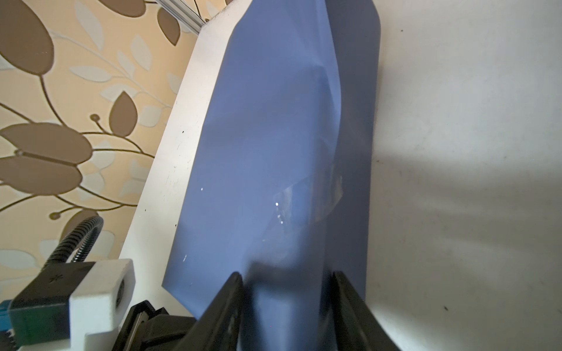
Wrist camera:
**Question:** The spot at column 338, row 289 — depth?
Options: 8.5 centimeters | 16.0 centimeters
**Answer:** 8.5 centimeters

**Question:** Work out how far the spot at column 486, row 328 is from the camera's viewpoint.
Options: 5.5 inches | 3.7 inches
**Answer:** 3.7 inches

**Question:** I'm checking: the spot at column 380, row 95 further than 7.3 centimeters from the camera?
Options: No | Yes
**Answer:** Yes

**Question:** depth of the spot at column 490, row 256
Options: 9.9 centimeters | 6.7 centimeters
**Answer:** 9.9 centimeters

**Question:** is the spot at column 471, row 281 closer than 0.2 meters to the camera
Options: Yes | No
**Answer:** Yes

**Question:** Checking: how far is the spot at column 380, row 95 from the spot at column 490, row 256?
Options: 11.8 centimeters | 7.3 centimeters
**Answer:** 11.8 centimeters

